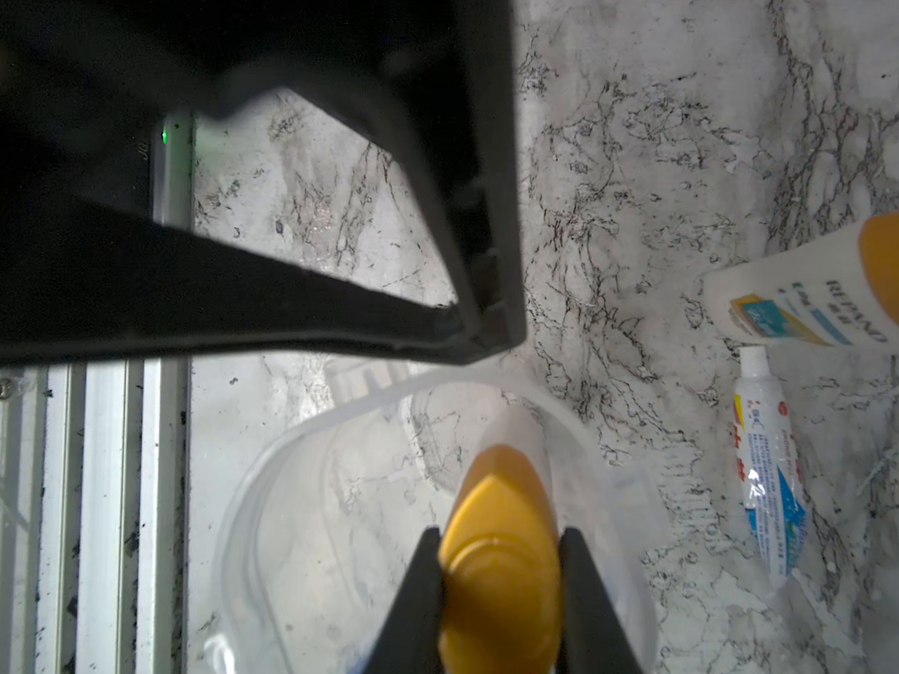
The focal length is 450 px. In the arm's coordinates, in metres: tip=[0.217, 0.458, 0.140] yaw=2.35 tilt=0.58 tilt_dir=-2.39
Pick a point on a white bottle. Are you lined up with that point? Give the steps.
White bottle: pixel (497, 581)
Going straight down, the gripper lands at: (505, 558)
Gap right in the picture ≈ -0.002 m
Gap up in the picture ≈ 0.004 m
Picture right, in the arm's axes = (cos(yaw), sin(yaw)) = (cos(2.35), sin(2.35)) = (-0.703, 0.711)
Picture up, in the arm's axes = (-sin(yaw), cos(yaw)) = (-0.711, -0.703)
Move = gap right × picture right + gap up × picture up = -0.002 × (-0.703, 0.711) + 0.004 × (-0.711, -0.703) = (-0.001, -0.004) m
Goal = tip + move = (0.217, 0.458) + (-0.001, -0.004) = (0.216, 0.454) m
Length of the move = √((-0.001)² + (-0.004)²) = 0.004 m
Lined up (within 0.02 m)? 0.004 < 0.02, so yes
